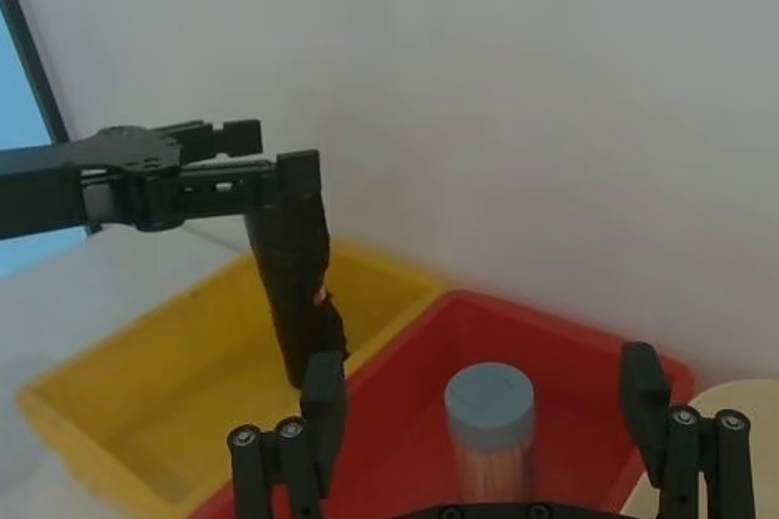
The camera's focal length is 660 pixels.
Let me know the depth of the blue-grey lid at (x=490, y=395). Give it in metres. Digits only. 0.358
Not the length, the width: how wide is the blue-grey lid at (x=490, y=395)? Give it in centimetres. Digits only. 4.6
